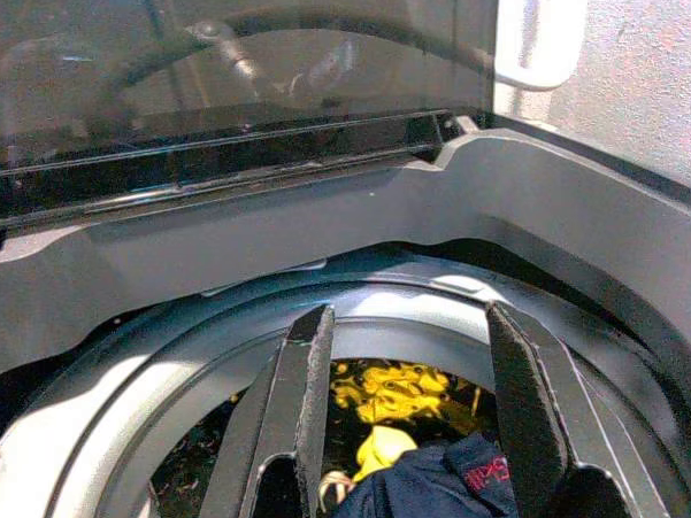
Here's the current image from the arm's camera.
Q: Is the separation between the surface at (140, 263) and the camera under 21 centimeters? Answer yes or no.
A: No
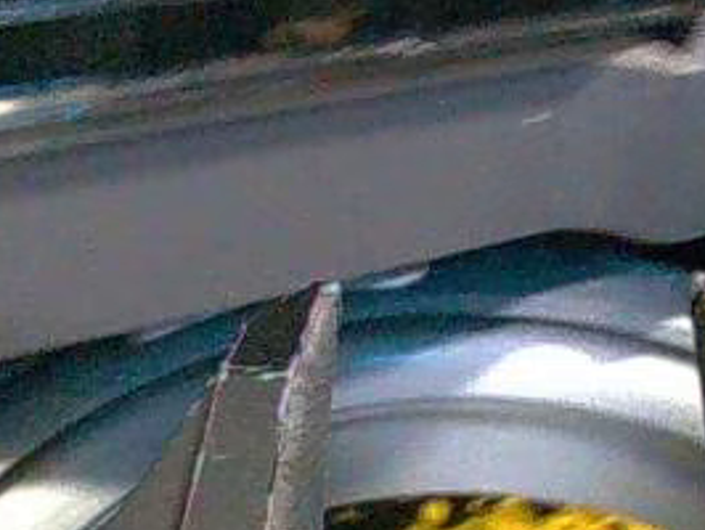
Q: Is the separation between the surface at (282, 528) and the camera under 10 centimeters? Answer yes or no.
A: Yes
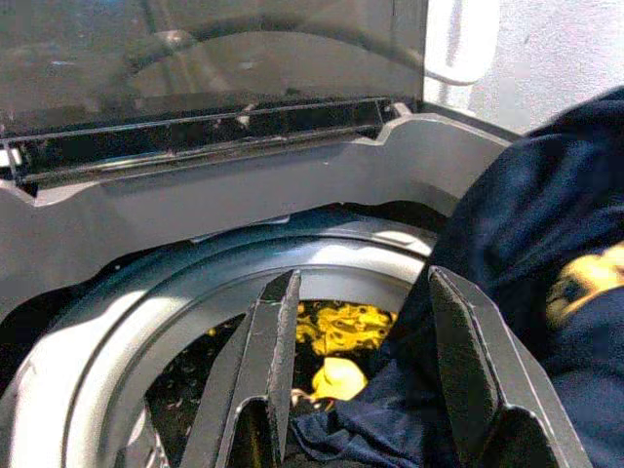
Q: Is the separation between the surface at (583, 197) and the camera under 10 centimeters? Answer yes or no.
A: No
